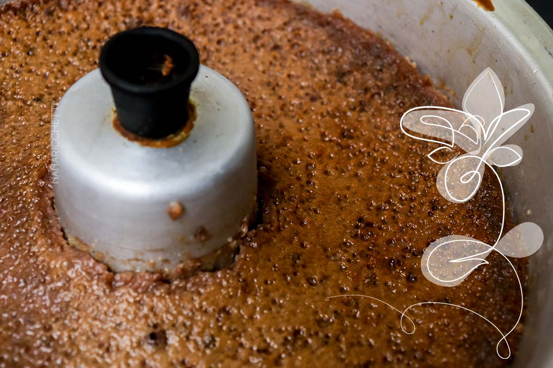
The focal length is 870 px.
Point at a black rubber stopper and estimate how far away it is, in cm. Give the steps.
Pixel: (150, 79)
Endpoints: (143, 27), (158, 137)
Size in the image = √((158 − 143)² + (137 − 27)²) = 111 px
True size ≈ 3.2 cm
Depth = focal length × true size / size in the image = 870 × 3.2 / 111 = 25.1 cm
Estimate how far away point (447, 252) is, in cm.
29.4
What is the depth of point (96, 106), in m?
0.27
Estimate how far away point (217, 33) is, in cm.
35.7
